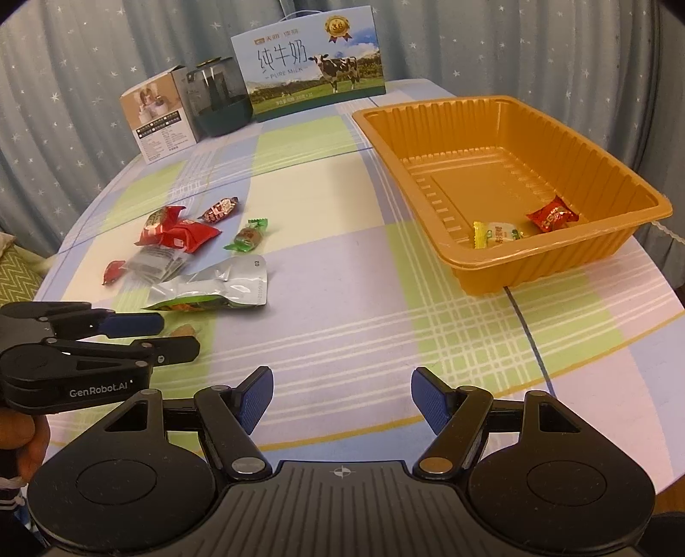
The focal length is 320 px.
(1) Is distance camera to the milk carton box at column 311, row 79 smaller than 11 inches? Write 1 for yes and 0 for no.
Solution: 0
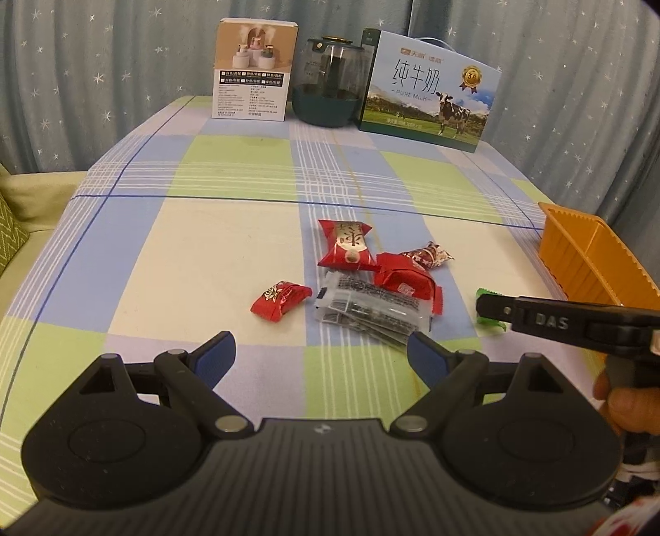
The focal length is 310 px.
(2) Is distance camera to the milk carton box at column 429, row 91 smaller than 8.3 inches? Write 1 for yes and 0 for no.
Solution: 0
